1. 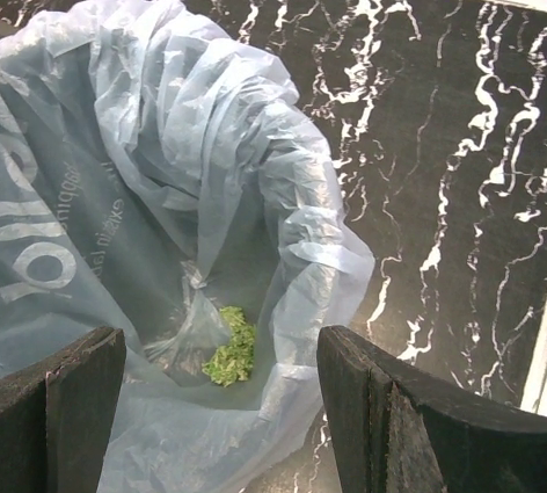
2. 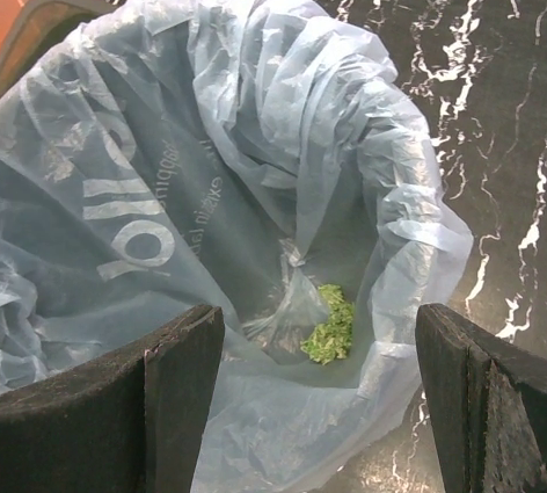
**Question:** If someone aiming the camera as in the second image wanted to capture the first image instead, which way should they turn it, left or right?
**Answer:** right

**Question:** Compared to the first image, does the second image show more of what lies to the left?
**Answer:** yes

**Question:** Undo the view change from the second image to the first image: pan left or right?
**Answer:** left

